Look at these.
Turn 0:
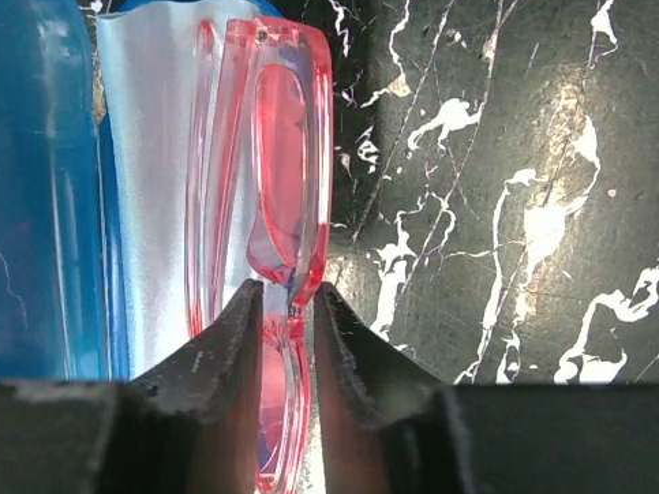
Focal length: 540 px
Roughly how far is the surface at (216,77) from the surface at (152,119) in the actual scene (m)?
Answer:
0.022
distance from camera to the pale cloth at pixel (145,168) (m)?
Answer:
0.151
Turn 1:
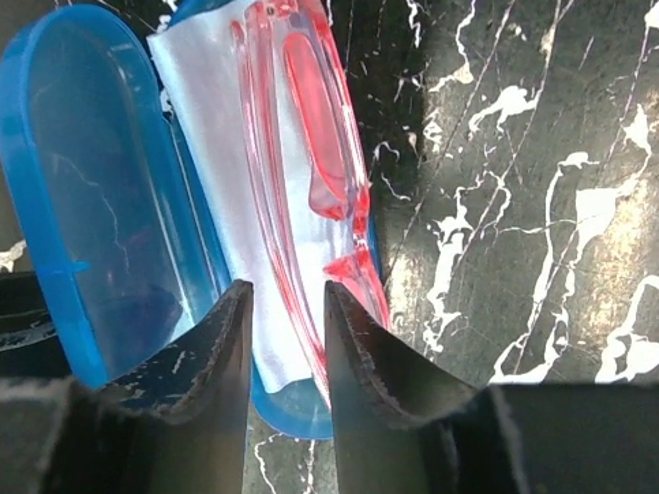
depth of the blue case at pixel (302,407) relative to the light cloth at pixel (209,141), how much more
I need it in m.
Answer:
0.046
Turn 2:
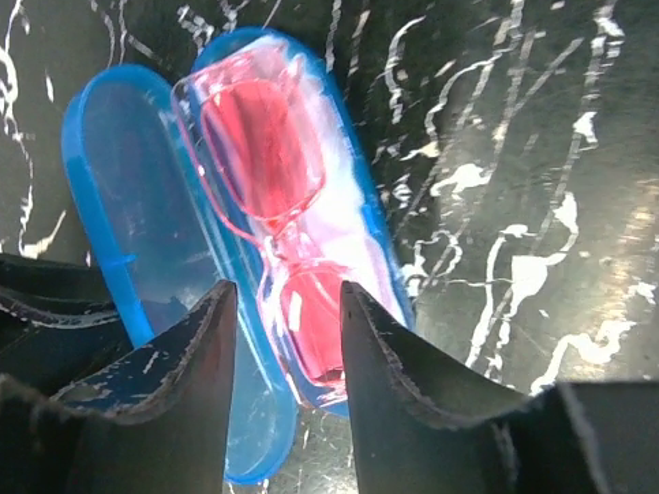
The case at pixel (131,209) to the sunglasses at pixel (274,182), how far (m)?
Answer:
0.053
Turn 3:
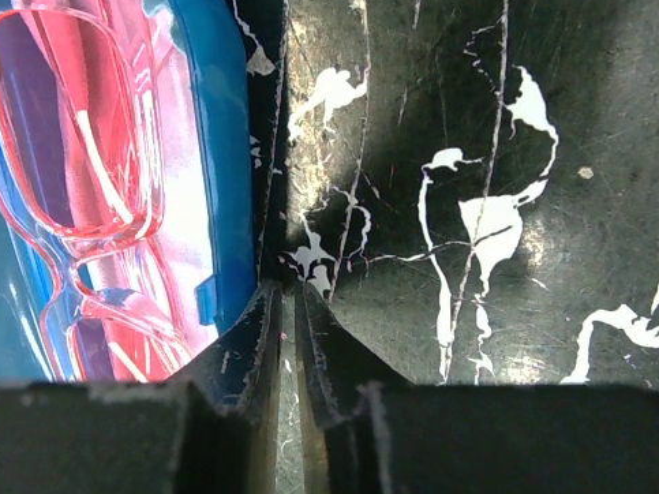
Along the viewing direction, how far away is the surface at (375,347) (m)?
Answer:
0.155
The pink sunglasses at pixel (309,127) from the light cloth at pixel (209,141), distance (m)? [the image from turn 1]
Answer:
0.032
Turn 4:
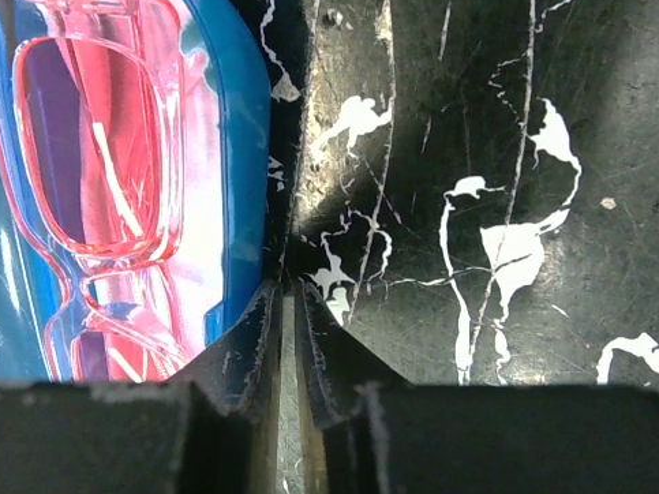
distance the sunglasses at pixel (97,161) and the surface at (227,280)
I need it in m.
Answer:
0.039
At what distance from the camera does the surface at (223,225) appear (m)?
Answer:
0.117
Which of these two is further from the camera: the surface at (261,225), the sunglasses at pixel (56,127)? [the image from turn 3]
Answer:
surface at (261,225)
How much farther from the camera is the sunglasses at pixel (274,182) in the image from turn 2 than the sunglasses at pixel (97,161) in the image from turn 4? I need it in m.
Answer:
0.084
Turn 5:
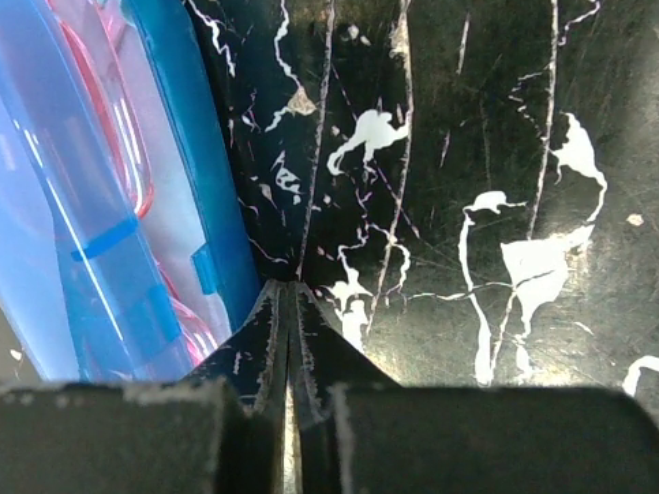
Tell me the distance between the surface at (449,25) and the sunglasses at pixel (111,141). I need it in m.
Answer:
0.070
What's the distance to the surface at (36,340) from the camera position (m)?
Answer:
0.126
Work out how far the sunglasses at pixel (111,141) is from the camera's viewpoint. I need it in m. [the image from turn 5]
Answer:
0.100
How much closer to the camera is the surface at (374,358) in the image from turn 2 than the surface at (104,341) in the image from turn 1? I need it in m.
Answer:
0.048
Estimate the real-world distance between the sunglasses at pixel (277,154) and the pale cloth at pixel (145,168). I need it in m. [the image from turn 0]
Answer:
0.041
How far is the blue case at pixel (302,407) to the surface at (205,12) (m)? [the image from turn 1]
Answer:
0.146
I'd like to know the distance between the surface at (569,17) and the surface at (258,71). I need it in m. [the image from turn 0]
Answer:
0.087
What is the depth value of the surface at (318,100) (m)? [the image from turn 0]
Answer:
0.141
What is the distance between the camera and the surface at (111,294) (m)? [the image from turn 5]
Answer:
0.103
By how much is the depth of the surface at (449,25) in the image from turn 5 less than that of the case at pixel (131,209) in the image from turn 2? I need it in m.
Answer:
0.070
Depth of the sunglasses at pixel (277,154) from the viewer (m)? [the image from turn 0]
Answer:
0.141
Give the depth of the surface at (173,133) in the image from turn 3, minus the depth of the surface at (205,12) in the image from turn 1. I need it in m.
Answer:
-0.045
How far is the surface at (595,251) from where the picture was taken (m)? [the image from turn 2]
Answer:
0.221
